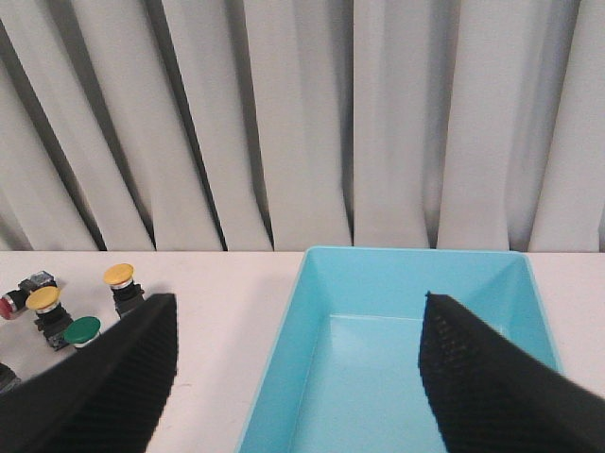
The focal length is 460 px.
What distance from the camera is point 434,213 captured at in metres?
0.67

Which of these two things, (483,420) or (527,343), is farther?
(527,343)

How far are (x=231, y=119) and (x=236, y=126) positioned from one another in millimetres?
14

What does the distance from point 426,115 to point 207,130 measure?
10.96 inches

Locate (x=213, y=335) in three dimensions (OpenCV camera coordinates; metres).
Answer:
(-0.110, 0.152, 0.592)

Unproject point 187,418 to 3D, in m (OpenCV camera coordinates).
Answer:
(-0.118, 0.214, 0.494)

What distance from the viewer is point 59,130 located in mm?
647

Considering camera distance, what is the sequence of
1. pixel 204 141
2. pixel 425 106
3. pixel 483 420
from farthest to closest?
pixel 204 141, pixel 425 106, pixel 483 420

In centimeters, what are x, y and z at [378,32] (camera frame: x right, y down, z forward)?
(8.5, -19.7, 50.4)

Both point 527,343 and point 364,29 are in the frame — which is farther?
point 364,29

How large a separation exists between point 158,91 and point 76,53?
11.9 cm

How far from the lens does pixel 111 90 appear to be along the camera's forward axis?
614mm

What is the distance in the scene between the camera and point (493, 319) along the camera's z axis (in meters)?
0.54

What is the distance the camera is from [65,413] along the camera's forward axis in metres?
0.07

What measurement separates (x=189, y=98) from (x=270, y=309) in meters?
0.29

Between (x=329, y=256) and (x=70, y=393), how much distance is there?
0.49 metres

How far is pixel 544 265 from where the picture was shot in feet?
2.06

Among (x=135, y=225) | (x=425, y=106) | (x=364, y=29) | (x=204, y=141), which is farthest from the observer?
(x=135, y=225)

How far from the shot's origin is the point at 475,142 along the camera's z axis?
569 millimetres

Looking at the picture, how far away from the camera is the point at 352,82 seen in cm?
57.1

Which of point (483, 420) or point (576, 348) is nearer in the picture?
point (483, 420)

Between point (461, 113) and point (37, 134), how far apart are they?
0.59 metres

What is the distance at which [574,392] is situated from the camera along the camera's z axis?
2.88 inches
